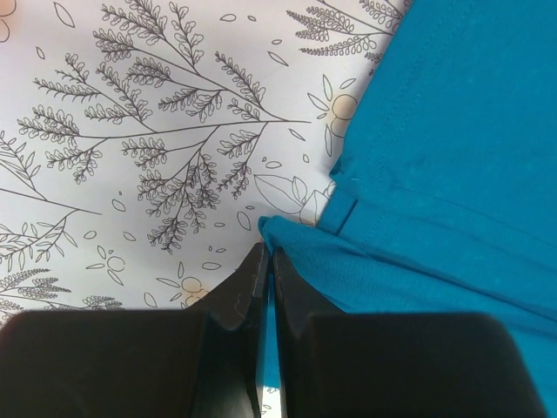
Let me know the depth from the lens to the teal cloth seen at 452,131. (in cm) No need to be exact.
14 cm
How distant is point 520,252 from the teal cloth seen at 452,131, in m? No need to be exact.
0.07 m
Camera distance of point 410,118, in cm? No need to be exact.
14 cm
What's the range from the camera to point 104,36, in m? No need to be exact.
0.13 m
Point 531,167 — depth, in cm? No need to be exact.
14 cm
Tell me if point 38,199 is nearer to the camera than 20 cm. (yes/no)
yes
